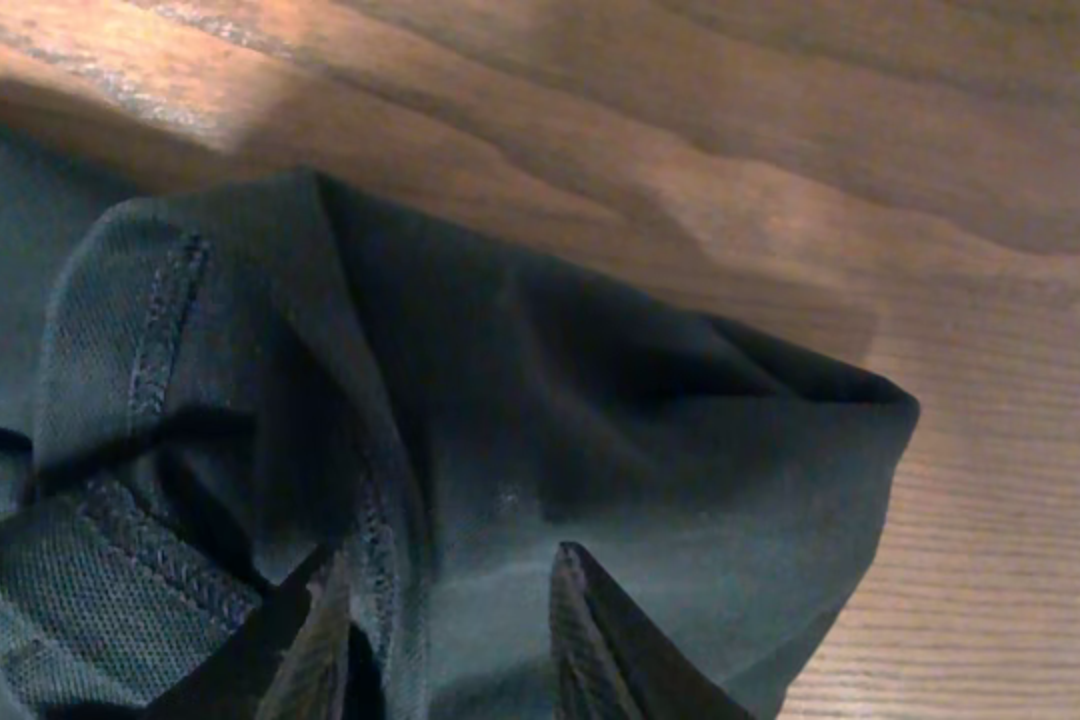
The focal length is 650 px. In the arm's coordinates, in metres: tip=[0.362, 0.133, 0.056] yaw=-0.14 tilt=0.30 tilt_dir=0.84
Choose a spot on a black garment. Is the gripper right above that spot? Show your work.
Black garment: at (161, 389)
Where the gripper would land: (433, 545)
Gap right in the image ~ -0.047 m
Gap up in the image ~ 0.026 m
Image right, in the arm's axes = (cos(yaw), sin(yaw)) = (cos(-0.14), sin(-0.14)) = (0.990, -0.140)
Image up, in the arm's axes = (-sin(yaw), cos(yaw)) = (0.140, 0.990)
Move = gap right * image right + gap up * image up = -0.047 * (0.990, -0.140) + 0.026 * (0.140, 0.990) = (-0.043, 0.032) m
New position = tip + move = (0.362, 0.133) + (-0.043, 0.032) = (0.319, 0.165) m
Distance to move = sqrt((-0.043)**2 + 0.032**2) = 0.054 m
Lined up (within 0.02 m)? 0.054 >= 0.02, so no
